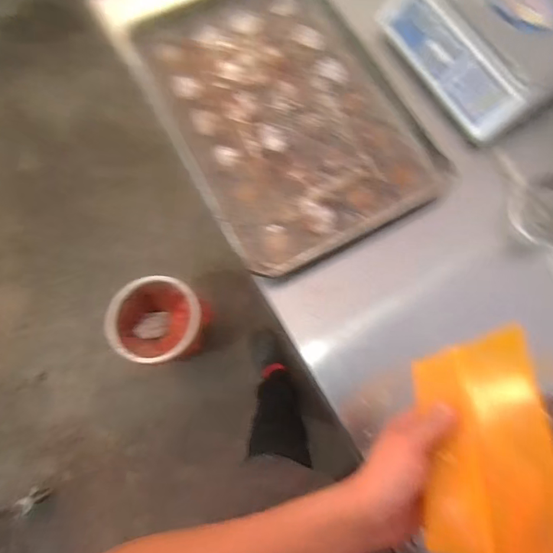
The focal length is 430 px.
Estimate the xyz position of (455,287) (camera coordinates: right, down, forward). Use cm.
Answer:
(33.4, 2.0, 76.0)

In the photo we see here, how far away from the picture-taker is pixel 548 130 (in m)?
0.720

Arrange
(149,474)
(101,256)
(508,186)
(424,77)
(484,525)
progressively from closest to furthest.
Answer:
(484,525)
(508,186)
(424,77)
(149,474)
(101,256)

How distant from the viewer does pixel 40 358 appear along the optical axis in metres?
1.554

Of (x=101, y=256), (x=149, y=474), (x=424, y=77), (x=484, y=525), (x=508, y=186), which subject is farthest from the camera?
(x=101, y=256)

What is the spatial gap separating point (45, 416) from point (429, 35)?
5.124 feet

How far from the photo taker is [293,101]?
833 millimetres

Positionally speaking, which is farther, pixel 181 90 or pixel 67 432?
pixel 67 432

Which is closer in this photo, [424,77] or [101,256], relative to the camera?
[424,77]

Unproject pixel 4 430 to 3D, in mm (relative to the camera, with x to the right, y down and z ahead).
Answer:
(-866, 493, 1480)

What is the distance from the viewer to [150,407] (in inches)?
60.10

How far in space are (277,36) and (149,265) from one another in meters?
1.049

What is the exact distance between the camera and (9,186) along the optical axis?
1.783 metres

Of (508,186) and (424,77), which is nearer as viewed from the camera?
(508,186)

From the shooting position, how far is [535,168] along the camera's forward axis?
0.700 metres

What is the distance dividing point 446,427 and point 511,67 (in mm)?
669

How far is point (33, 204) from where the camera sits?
1742 mm

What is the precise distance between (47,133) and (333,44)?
1465 mm

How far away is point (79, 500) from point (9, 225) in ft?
3.354

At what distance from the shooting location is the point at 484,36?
737 mm

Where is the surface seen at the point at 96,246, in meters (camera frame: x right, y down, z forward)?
(-0.659, -0.113, 1.653)

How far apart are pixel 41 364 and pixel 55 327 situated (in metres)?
0.132

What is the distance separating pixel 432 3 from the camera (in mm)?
763
